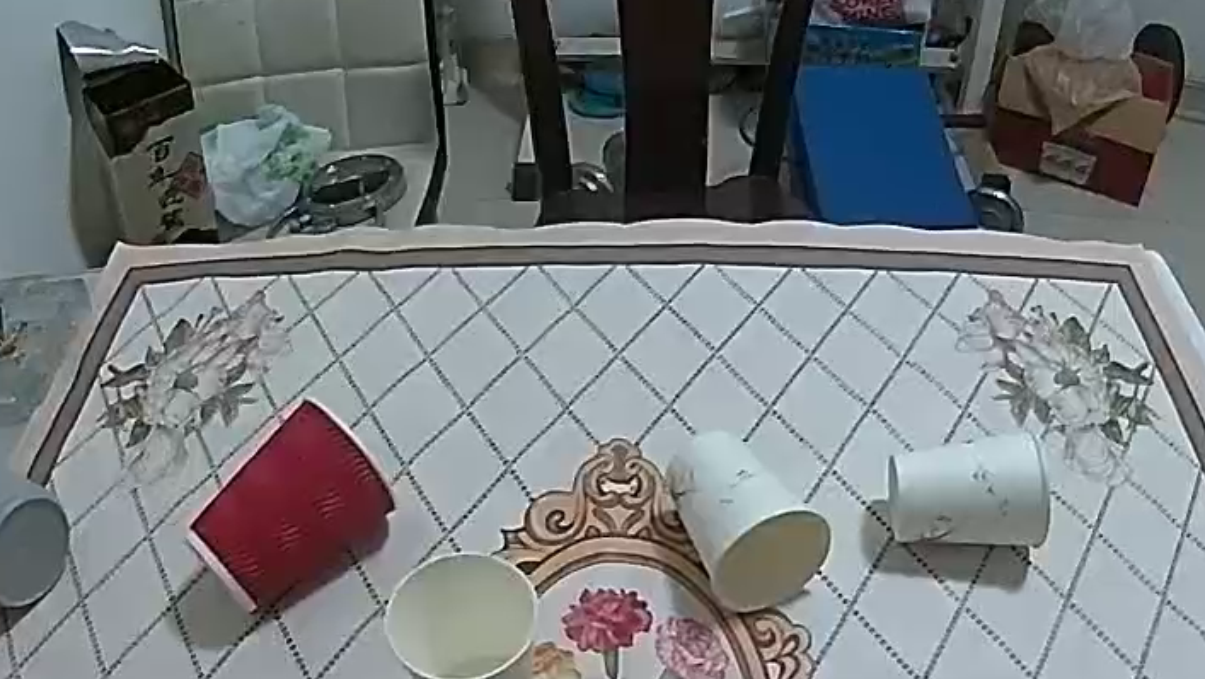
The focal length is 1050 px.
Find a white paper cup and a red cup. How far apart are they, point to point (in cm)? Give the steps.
White paper cup: at (764, 543), depth ≈ 57.5 cm
Red cup: at (299, 504), depth ≈ 56.7 cm
Gap across the image ≈ 26.5 cm
Depth gap = 57.5 - 56.7 = 0.8 cm
Distance = sqrt(gap across the image^2 + depth gap^2) = sqrt(26.5^2 + 0.8^2) = 26.5 cm
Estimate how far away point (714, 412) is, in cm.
71.4
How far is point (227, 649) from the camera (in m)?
0.57
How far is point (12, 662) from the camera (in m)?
0.55
